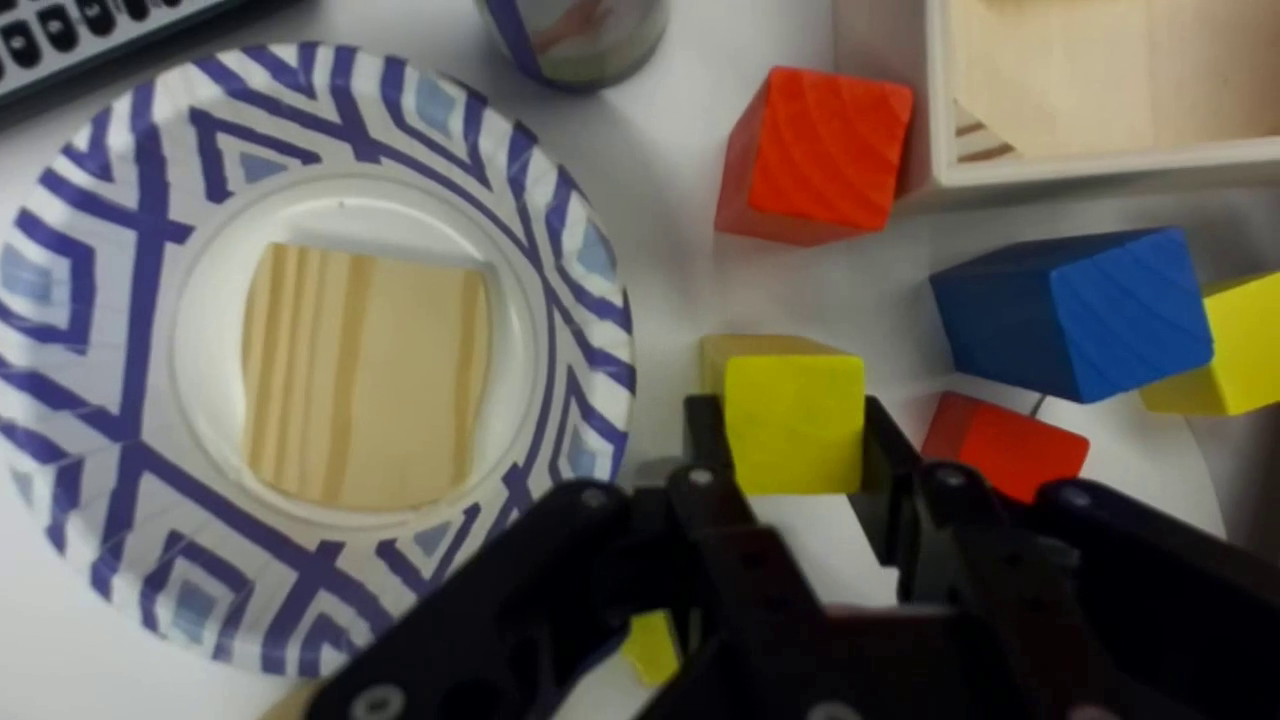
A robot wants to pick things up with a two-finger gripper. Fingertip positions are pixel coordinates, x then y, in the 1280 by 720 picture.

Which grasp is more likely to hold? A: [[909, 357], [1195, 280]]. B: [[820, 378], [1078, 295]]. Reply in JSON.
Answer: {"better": "A", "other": "finger_hits_object"}

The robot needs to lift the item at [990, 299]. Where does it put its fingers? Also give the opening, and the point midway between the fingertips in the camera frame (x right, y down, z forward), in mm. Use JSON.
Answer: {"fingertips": [[949, 251], [1115, 407]], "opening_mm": 61, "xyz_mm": [100, -8, 190]}

